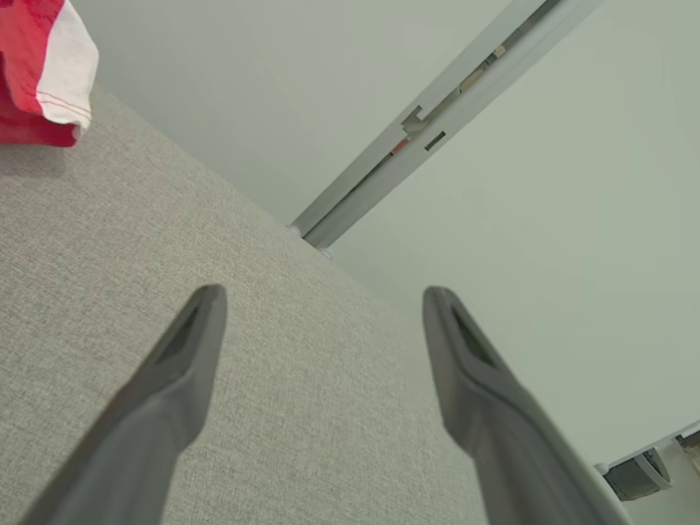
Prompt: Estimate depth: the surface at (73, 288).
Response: 9 inches.

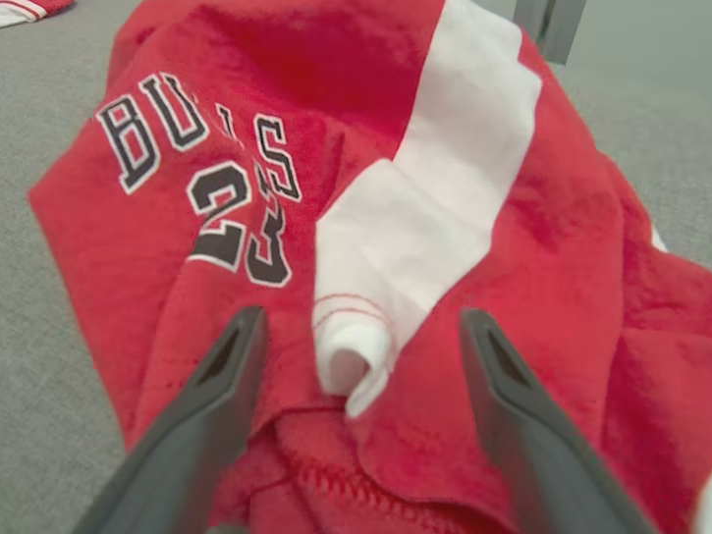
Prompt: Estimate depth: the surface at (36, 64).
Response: 12 inches.

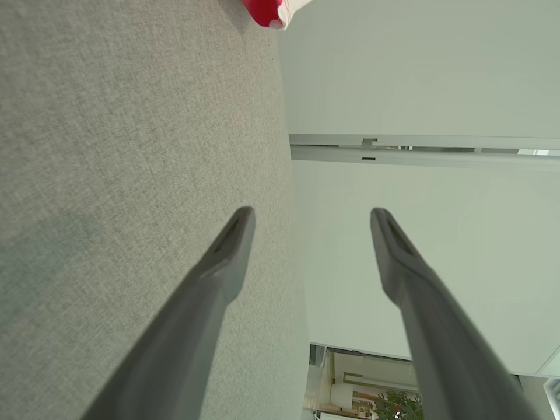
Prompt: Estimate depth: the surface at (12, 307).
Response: 4 inches.

